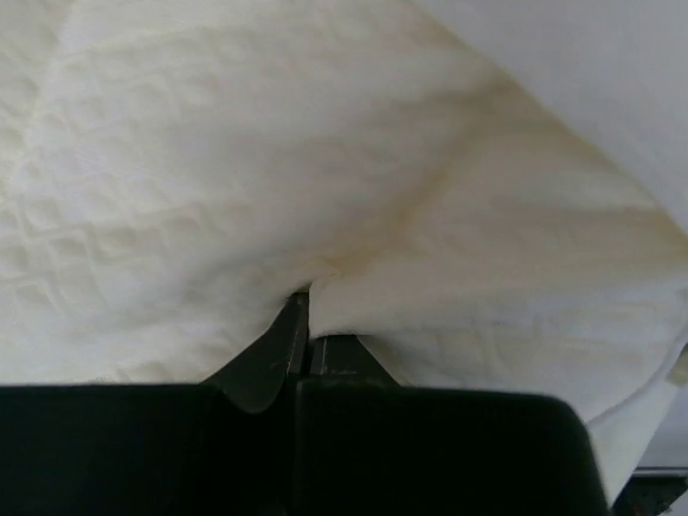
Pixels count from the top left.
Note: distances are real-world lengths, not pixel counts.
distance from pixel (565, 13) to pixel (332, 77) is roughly 7.9 cm
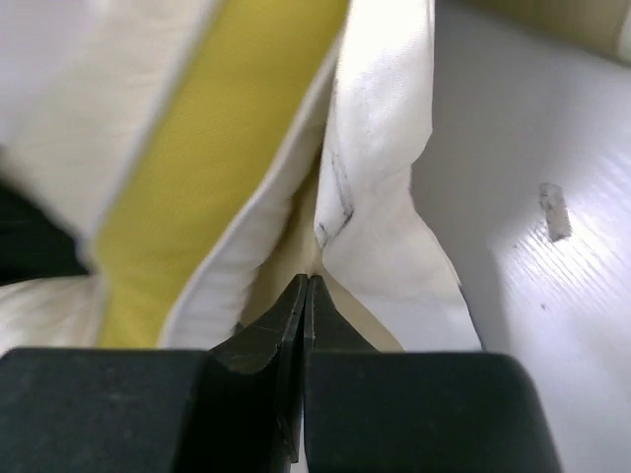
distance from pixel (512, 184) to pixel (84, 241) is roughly 21.4 cm
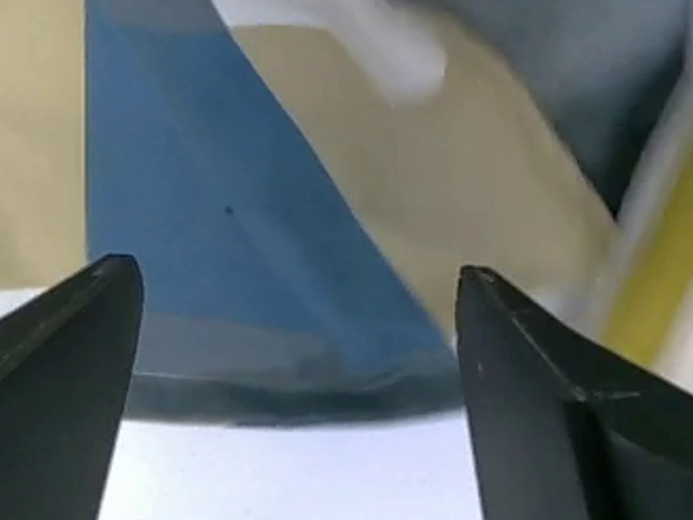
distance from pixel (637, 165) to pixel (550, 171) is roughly 3.6 cm
